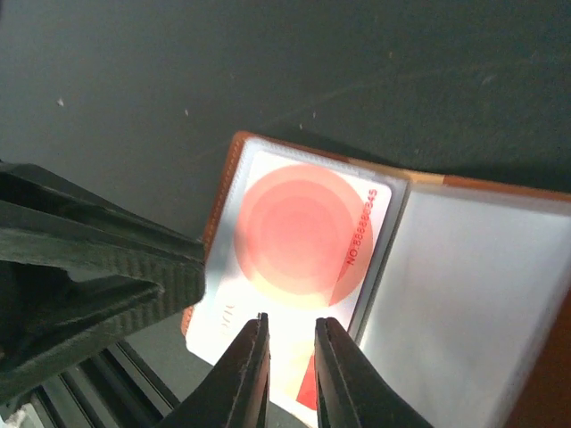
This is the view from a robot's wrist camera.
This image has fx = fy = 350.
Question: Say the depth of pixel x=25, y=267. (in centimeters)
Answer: 12.6 cm

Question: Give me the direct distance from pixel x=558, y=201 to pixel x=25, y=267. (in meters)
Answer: 0.177 m

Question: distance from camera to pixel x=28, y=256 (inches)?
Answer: 3.8 in

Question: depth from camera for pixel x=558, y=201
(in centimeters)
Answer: 10.0 cm

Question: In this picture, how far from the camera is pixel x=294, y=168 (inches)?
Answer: 5.2 in

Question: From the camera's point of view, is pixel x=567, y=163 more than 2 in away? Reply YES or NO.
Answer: YES

